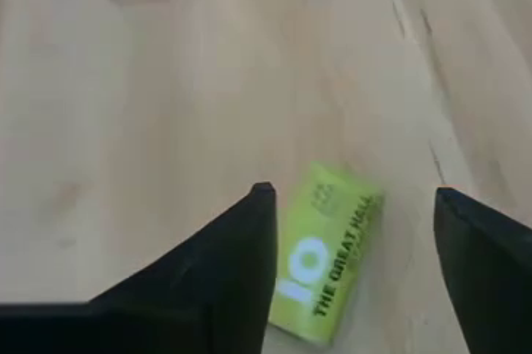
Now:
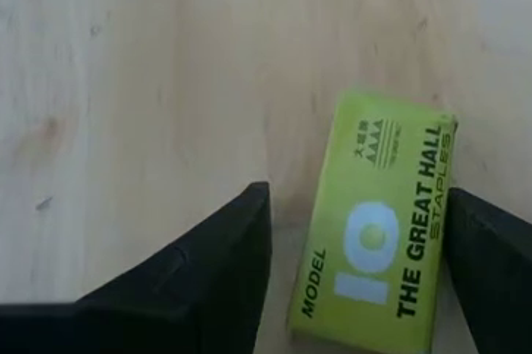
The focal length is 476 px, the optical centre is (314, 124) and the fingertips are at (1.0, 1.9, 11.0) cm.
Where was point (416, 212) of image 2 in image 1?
[341, 249]
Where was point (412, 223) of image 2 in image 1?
[337, 256]
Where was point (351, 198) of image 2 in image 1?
[301, 232]
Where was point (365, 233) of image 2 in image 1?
[305, 257]
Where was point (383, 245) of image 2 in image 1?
[315, 266]
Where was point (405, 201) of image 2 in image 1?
[335, 241]
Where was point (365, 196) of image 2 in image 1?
[310, 233]
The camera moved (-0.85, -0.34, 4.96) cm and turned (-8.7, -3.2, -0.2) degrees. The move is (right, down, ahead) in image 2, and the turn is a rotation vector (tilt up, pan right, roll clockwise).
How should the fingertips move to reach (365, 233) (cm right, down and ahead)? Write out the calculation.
Same point in image 1: (305, 257)
Lens distortion: small
Without the rotation = (305, 257) rotated by (8.7, 3.2, 0.2) degrees = (331, 182)
Shift in y = 182 - 233 = -51 px
Pixels from centre = 182 - 124 = 58 px
Depth = (focal length * move down - pixels from centre * move ahead) / shift = (476 * (-0.34) - 58 * 4.96) / (-51) = (-161.84 - 287.68) / (-51) = -449.52 / (-51) = 8.8 cm
Right of the camera = (x - centre x) * depth / focal length = (365 - 314) * 8.8 / 476 = 0.9 cm
Down from the camera = (y - centre y) * depth / focal length = (233 - 124) * 8.8 / 476 = 2.0 cm
Offset = (right, down, depth) - fingertips = (0.9, 2.0, 8.8) - (1.0, 1.9, 11.0) = (-0.1, 0.1, -2.2) cm
Is that point where the fingertips would close? yes
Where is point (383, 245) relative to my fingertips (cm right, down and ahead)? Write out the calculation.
Same point in image 1: (315, 266)
Lens distortion: small
Without the rotation = (315, 266) rotated by (8.7, 3.2, 0.2) degrees = (341, 190)
Shift in y = 190 - 245 = -55 px
Pixels from centre = 190 - 124 = 66 px
Depth = (focal length * move down - pixels from centre * move ahead) / shift = (476 * (-0.34) - 66 * 4.96) / (-55) = (-161.84 - 327.36) / (-55) = -489.2 / (-55) = 8.9 cm
Right of the camera = (x - centre x) * depth / focal length = (383 - 314) * 8.9 / 476 = 1.3 cm
Down from the camera = (y - centre y) * depth / focal length = (245 - 124) * 8.9 / 476 = 2.3 cm
Offset = (right, down, depth) - fingertips = (1.3, 2.3, 8.9) - (1.0, 1.9, 11.0) = (0.3, 0.4, -2.1) cm
Is that point where the fingertips would close? yes
